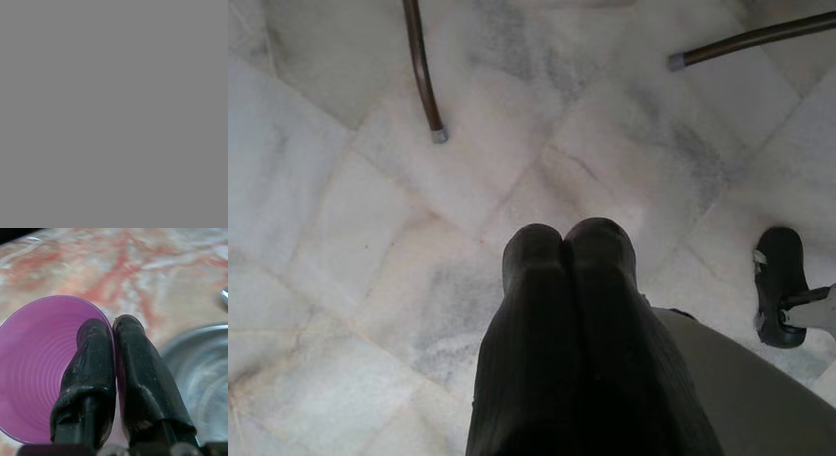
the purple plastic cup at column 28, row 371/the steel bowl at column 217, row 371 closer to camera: purple plastic cup
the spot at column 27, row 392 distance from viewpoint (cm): 11
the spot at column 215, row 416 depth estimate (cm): 17
